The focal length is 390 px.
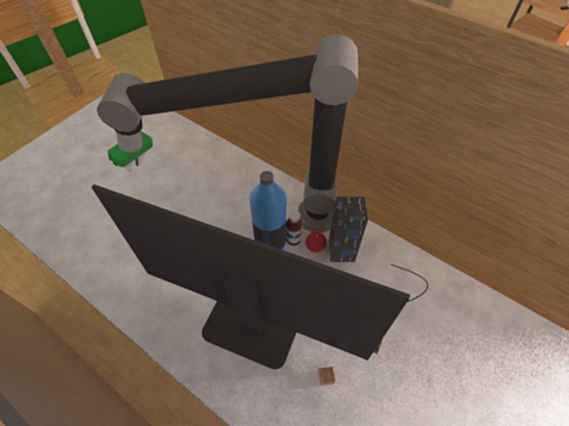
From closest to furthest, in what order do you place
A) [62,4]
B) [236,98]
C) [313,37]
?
[236,98], [313,37], [62,4]

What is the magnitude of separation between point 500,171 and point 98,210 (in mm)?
1138

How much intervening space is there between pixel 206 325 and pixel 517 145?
2.858 feet

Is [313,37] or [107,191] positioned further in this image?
[313,37]

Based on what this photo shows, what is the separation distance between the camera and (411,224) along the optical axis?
1372mm

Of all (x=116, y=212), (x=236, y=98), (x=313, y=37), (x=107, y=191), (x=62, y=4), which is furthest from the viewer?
(x=62, y=4)

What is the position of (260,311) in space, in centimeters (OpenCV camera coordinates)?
(-5.3, 22.3, 88.1)

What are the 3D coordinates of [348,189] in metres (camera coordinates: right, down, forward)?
(0.236, -0.088, 1.457)

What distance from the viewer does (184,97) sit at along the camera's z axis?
81.6 cm

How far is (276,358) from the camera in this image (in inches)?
36.53

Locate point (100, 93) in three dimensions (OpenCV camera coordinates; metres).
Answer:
(-0.909, -0.589, 1.931)

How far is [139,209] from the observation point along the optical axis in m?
0.691

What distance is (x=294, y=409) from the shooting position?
0.874 meters

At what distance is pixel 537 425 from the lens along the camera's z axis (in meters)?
0.856

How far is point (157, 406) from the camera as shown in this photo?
1.551 meters

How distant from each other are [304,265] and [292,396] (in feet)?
1.406

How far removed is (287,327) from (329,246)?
290 millimetres

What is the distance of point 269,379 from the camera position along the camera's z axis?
91.0 cm

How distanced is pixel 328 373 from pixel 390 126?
27.24 inches

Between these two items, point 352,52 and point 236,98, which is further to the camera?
point 236,98

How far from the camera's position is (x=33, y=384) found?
72.9cm

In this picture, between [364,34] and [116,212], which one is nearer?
[116,212]

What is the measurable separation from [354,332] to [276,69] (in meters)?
0.531
